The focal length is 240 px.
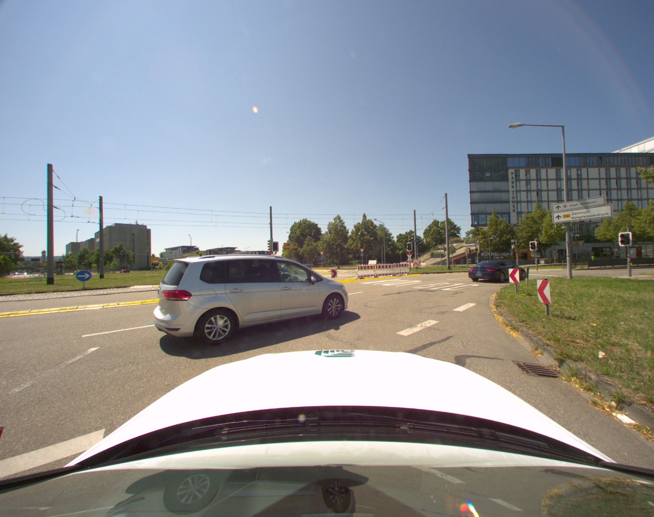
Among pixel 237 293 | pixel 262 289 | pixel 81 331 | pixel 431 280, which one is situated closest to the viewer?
pixel 237 293

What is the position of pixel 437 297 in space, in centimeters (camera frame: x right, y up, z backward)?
(400, -150, -926)

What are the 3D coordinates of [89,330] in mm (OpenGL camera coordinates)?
(-5380, -1607, -5451)

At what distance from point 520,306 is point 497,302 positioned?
134cm

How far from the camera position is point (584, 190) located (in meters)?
66.1

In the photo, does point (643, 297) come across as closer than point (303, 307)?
No

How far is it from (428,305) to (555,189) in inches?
3275

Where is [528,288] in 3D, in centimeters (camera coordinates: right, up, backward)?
(798, -124, -993)

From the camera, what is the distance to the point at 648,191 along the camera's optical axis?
219 feet

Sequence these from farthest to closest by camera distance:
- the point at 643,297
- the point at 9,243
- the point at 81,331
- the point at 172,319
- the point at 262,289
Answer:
the point at 9,243 > the point at 643,297 > the point at 81,331 > the point at 262,289 > the point at 172,319

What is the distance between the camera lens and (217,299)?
14.6 ft

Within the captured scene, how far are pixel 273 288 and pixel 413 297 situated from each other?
6.02 meters

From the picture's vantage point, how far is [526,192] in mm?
64909

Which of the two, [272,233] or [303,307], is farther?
[272,233]

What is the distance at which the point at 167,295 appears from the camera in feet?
13.2

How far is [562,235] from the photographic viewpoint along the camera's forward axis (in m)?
38.3

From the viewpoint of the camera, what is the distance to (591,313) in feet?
18.5

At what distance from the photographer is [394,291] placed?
11293mm

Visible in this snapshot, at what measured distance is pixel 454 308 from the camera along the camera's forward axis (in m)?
7.21

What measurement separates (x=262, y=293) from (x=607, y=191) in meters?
99.3

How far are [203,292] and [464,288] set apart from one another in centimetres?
1185

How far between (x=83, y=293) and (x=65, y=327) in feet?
27.2
